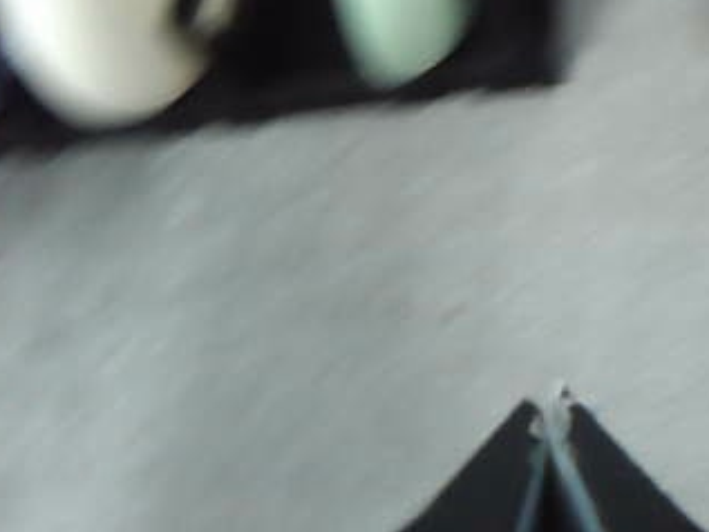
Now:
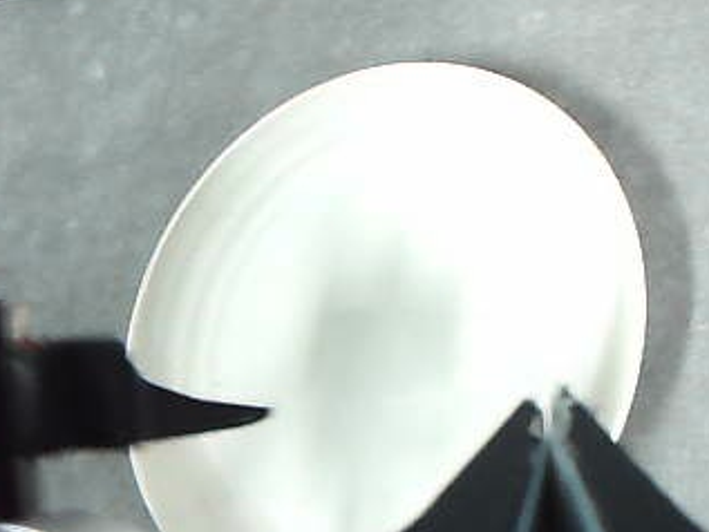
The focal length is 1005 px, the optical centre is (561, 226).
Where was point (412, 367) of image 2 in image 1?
hidden
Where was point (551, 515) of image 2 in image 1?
on the gripper
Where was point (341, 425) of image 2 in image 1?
out of view
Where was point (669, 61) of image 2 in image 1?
out of view
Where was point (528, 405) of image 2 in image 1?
on the gripper
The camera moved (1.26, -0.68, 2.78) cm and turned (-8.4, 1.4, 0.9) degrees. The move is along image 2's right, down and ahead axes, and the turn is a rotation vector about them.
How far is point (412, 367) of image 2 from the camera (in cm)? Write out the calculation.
In image 1: hidden, so can't triangulate
Depth by eye ~ 36.8 cm
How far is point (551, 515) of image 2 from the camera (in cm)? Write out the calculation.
In image 1: it moves with the camera, so can't triangulate
Depth by eye ~ 11.2 cm
